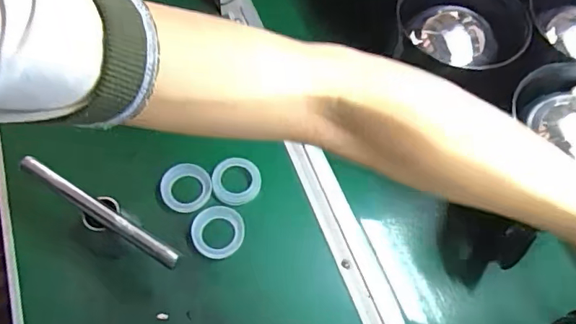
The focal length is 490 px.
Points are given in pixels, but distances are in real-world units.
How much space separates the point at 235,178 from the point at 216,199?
1.35 inches

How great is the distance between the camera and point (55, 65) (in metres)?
0.203

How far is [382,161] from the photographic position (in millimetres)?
312

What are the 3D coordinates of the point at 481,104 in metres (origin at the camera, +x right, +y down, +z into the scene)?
(0.120, -0.035, 0.304)

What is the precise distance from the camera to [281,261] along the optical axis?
1.830 ft

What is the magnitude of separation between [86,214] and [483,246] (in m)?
0.423

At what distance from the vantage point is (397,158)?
30.4 centimetres

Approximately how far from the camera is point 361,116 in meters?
0.278

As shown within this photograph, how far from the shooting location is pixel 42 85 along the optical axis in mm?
210

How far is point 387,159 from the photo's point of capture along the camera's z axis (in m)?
0.309

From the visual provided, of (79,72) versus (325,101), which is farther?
(325,101)

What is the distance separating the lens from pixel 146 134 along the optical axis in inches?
24.27

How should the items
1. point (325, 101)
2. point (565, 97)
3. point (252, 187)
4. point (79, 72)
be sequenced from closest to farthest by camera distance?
1. point (79, 72)
2. point (325, 101)
3. point (565, 97)
4. point (252, 187)

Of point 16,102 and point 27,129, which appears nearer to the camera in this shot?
point 16,102

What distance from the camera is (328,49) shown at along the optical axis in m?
0.291

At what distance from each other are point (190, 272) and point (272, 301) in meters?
0.094

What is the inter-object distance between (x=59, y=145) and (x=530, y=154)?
1.739 feet

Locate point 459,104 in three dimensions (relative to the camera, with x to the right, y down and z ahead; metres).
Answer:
(0.106, -0.035, 0.304)

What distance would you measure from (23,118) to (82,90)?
0.130ft

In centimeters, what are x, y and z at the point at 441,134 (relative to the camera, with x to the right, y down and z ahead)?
(8.7, -1.5, 27.9)

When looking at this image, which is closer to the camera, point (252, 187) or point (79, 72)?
point (79, 72)

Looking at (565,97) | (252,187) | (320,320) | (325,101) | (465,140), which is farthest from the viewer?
(252,187)

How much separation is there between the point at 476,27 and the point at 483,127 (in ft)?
0.779
